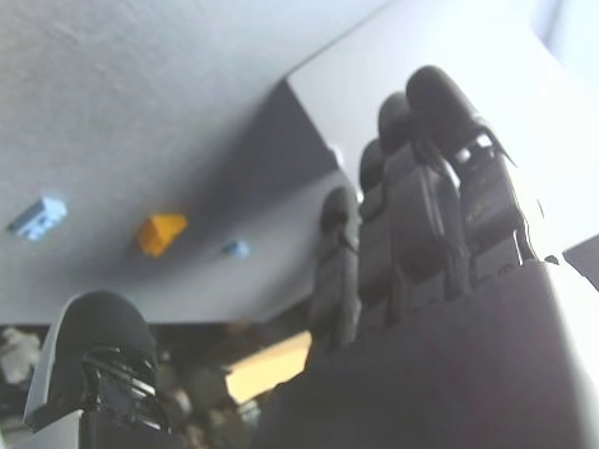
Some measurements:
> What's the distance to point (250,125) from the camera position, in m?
0.337 metres
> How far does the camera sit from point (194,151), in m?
0.333 metres
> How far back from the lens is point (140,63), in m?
0.248 metres
